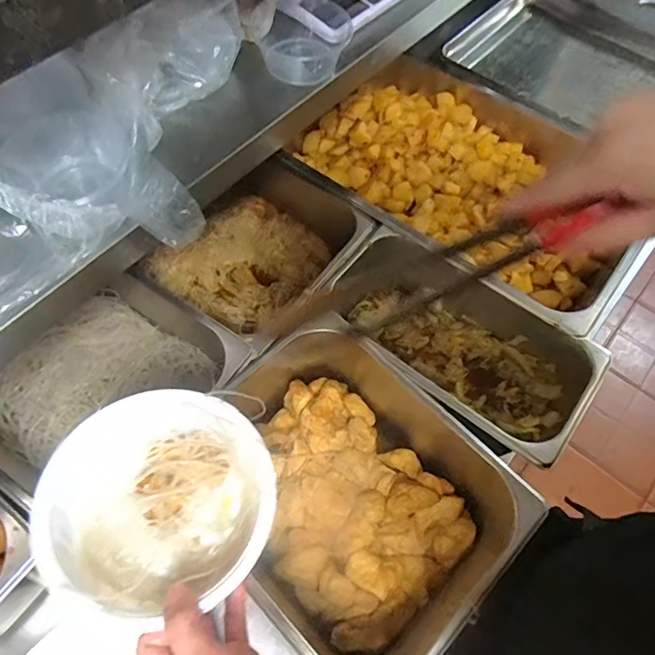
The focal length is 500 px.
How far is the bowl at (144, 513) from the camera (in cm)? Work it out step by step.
Endpoints: (31, 505), (276, 505)
Actual size ≈ 19.3 cm
Apparent size = 276 - 31 = 245 px
Depth = focal length · actual size / apparent size = 500 · 19.3 / 245 = 39.4 cm
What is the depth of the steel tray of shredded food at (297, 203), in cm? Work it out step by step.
Endpoints: (127, 272), (375, 223)
Actual size ≈ 35.3 cm
Apparent size = √((375 - 127)² + (272 - 223)²) = 253 px
Depth = focal length · actual size / apparent size = 500 · 35.3 / 253 = 69.8 cm
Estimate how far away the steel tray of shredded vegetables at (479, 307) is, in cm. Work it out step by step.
Endpoints: (349, 262), (583, 418)
Actual size ≈ 34.8 cm
Apparent size = √((583 - 349)² + (418 - 262)²) = 281 px
Depth = focal length · actual size / apparent size = 500 · 34.8 / 281 = 61.9 cm
